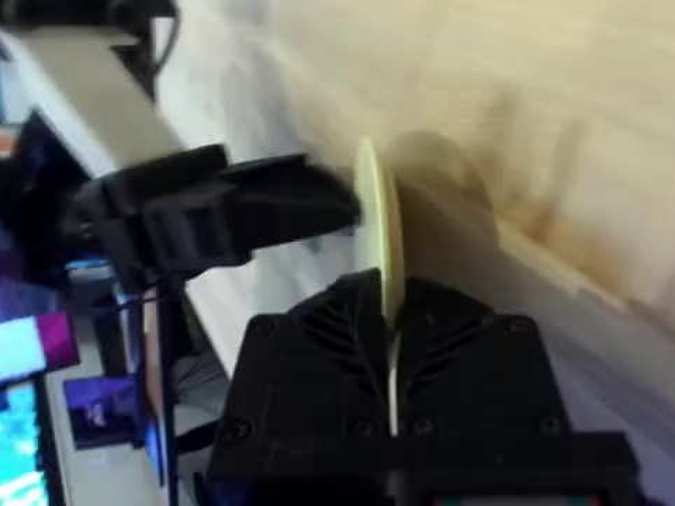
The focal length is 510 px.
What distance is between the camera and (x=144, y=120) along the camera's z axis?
1.024ft

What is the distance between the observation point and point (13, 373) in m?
1.853

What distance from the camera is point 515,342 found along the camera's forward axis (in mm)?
155

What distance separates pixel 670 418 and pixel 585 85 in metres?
0.107

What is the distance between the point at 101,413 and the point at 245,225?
1.949 m

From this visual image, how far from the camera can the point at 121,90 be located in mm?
314

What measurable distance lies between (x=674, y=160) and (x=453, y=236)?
99 mm

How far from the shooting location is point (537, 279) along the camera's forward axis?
0.185m

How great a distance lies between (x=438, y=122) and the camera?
219mm

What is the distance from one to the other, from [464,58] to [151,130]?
195mm

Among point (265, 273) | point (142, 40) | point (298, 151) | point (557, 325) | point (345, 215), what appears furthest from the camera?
point (265, 273)

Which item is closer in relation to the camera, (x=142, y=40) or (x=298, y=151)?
(x=298, y=151)

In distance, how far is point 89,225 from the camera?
311 millimetres

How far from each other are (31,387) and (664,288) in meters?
3.241

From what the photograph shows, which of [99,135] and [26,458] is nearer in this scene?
[99,135]

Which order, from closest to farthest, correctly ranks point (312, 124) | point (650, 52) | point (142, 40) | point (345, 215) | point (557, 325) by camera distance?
1. point (650, 52)
2. point (557, 325)
3. point (345, 215)
4. point (312, 124)
5. point (142, 40)

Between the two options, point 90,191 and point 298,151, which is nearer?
point 90,191

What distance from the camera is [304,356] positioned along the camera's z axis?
0.150 metres

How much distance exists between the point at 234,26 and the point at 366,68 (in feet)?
0.634

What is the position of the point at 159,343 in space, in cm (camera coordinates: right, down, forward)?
(-46.2, 23.8, 140.4)

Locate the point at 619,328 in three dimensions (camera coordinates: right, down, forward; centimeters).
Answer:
(9.1, 2.4, 15.8)

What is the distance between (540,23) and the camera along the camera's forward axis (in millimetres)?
166

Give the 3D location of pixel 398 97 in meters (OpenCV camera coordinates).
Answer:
(0.029, -0.073, 0.240)
